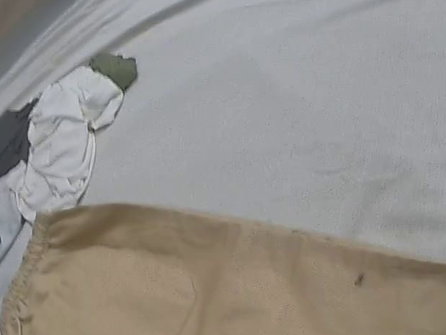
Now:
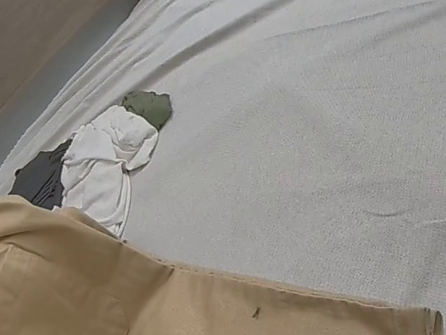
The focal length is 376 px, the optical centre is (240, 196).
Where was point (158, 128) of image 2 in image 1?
[123, 90]
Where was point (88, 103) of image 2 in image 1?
[55, 64]
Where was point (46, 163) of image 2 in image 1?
[13, 121]
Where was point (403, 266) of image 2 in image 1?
[337, 215]
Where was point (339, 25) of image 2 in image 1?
[300, 0]
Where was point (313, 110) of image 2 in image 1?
[268, 78]
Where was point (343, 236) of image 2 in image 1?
[287, 189]
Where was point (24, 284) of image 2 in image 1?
moved
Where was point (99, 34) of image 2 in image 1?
out of view
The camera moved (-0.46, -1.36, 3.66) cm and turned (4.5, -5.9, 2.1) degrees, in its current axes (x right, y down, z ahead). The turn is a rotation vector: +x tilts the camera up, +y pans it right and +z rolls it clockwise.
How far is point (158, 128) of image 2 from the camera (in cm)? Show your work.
In image 1: (123, 90)
Lens distortion: too large to triangulate
Estimated depth ~ 55.9 cm
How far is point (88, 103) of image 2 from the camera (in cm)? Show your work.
In image 1: (55, 64)
Lens distortion: too large to triangulate
Estimated depth ~ 80.8 cm
